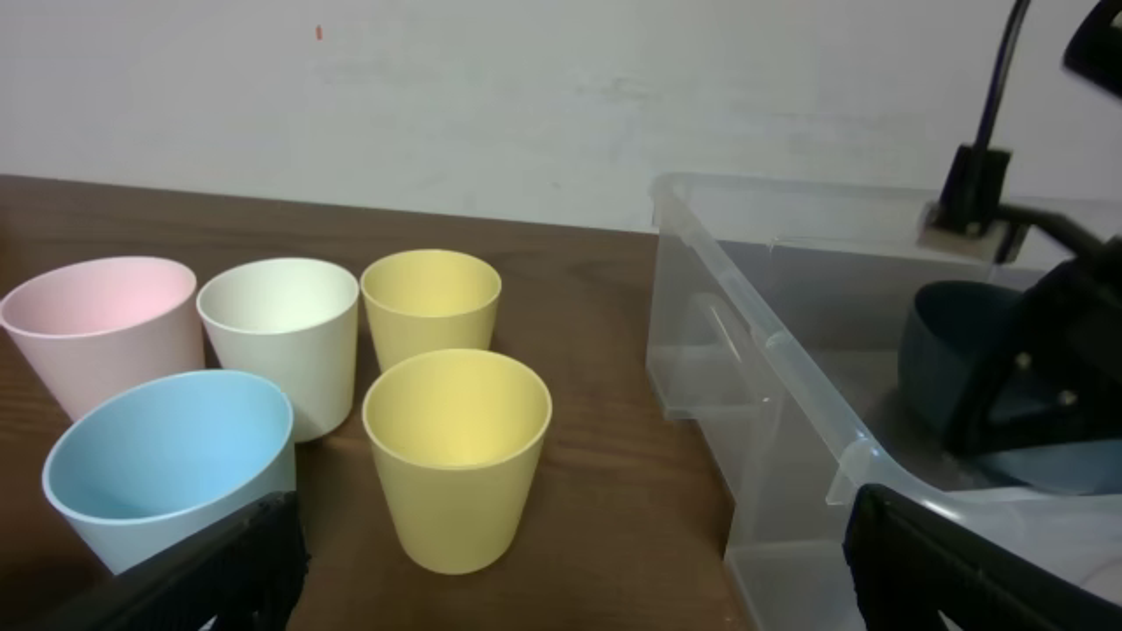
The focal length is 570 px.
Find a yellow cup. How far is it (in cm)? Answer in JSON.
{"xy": [458, 405], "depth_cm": 27.3}
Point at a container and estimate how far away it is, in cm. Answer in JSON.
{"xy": [777, 375], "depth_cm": 22.5}
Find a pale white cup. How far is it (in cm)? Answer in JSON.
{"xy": [277, 305], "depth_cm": 32.5}
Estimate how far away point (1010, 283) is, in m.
0.409
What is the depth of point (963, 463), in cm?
34.5
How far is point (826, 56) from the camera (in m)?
0.522
